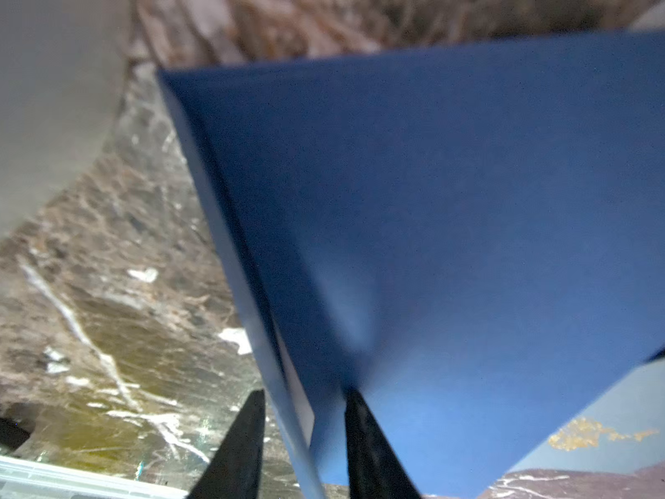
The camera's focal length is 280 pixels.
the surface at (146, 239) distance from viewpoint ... 6 centimeters
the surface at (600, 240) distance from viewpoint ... 7 centimeters
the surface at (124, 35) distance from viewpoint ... 4 centimeters
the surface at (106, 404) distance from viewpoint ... 11 centimeters
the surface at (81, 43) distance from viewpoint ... 4 centimeters
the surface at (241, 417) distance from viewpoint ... 8 centimeters
